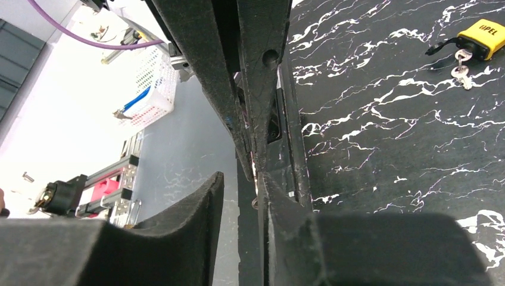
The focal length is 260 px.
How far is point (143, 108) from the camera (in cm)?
72.9
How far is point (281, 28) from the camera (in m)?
0.112
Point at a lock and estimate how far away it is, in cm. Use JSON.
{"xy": [481, 39], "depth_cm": 34.0}
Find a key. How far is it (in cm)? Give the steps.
Location: (460, 71)
Opposite edges: (455, 67), (471, 83)
Apparent span = √((471 - 455)² + (83 - 67)²) = 23 px
Physical span ≈ 3.1 cm
Depth = focal length × physical span / apparent span = 260 × 3.1 / 23 = 35.0 cm
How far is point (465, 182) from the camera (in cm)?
31.0
